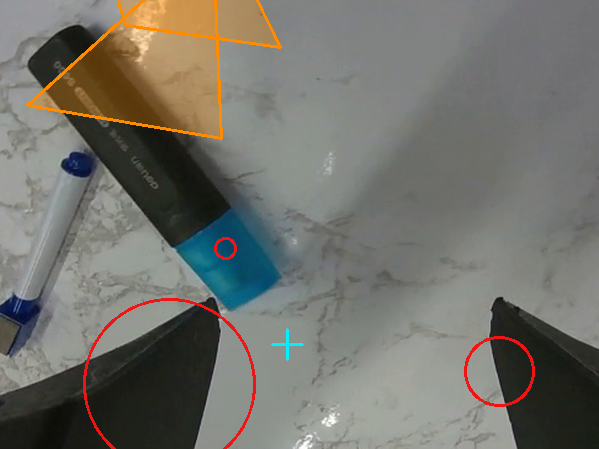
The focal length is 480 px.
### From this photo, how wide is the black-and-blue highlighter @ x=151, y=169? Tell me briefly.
roughly 2.5 cm

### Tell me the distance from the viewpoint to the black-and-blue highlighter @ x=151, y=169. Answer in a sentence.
I'd estimate 15.9 cm.

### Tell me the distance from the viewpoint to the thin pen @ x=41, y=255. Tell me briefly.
Depth: 18.9 cm.

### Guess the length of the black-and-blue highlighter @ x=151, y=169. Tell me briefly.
Roughly 10.4 cm.

